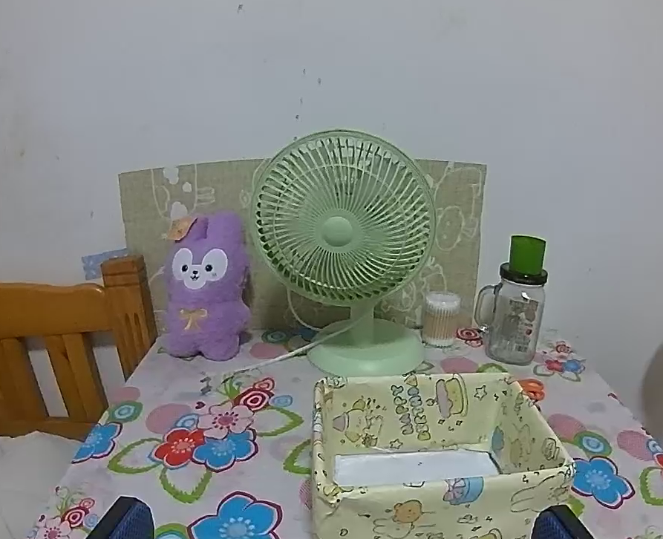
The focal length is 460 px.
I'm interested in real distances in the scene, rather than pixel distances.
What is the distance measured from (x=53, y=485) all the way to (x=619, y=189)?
1.024 metres

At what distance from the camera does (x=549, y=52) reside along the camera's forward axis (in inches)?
25.85

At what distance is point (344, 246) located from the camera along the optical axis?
1.701ft

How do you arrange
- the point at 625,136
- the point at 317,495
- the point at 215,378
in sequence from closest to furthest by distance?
the point at 317,495 → the point at 215,378 → the point at 625,136

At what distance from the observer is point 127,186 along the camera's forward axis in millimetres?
713

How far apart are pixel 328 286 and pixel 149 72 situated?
471mm

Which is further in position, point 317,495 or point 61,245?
point 61,245

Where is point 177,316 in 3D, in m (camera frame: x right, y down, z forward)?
(-0.234, 0.065, 0.665)

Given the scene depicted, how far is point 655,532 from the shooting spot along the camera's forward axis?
0.304 meters

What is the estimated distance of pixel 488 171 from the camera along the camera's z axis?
28.25 inches

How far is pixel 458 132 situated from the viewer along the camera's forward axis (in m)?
0.701

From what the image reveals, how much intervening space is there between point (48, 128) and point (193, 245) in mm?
365

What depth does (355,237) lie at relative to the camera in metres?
0.513

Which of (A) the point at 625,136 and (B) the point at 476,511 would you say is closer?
(B) the point at 476,511

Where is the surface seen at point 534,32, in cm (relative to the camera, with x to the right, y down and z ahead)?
(33.0, -42.2, 64.8)

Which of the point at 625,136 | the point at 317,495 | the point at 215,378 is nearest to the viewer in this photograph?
the point at 317,495

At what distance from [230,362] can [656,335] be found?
0.860 meters

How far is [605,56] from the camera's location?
65.2 cm

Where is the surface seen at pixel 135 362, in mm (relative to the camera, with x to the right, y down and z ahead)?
(-350, 153, 748)

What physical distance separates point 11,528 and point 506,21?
102.4 centimetres

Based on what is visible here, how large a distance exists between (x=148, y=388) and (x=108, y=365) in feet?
0.846

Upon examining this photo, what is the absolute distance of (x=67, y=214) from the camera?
28.29 inches

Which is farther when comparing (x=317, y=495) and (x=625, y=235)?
(x=625, y=235)
